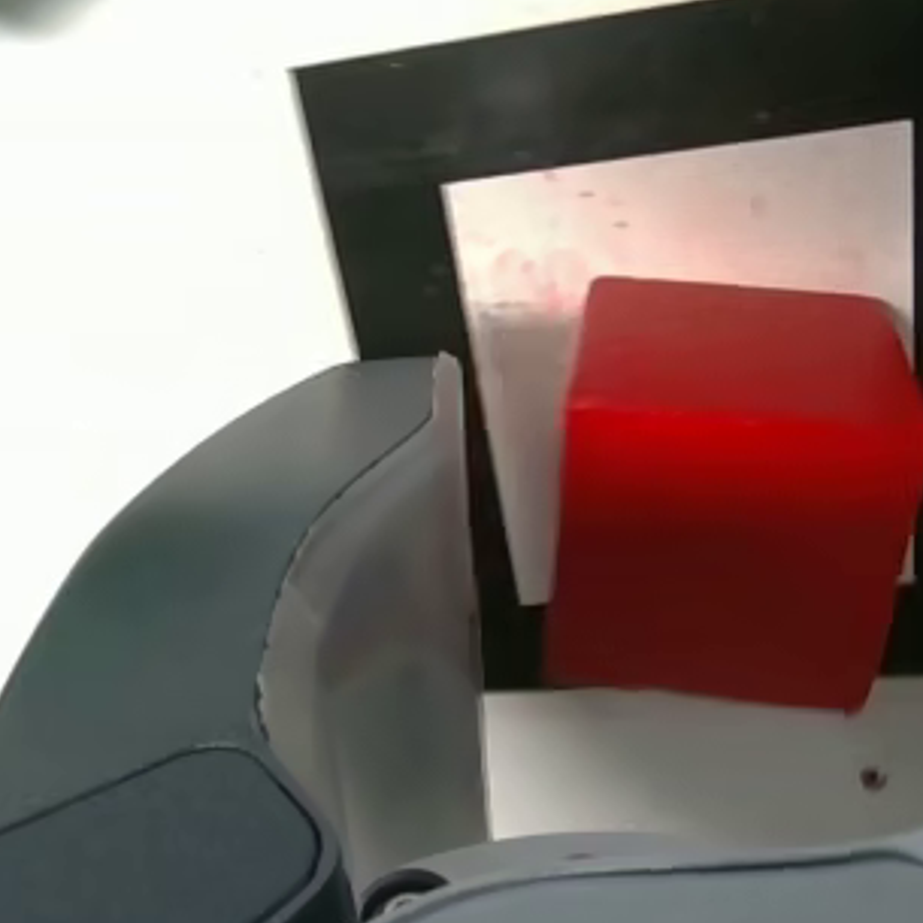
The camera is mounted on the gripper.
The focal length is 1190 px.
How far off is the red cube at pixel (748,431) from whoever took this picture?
13.0 cm

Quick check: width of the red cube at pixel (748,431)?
3.9 cm

